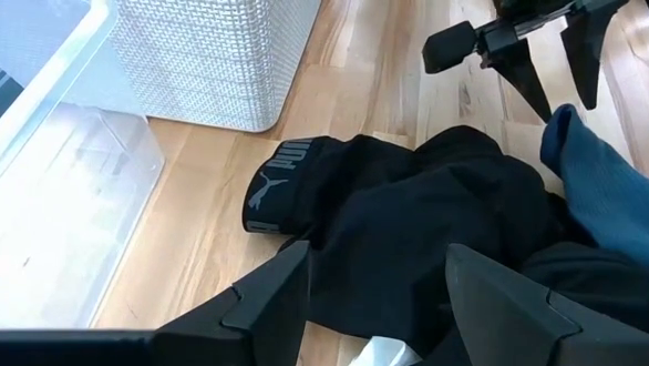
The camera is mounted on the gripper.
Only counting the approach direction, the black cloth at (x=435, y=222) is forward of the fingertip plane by 11.8 cm.
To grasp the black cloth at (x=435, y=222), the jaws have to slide right.
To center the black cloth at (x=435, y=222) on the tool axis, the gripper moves 4.6 cm right and 3.6 cm down.
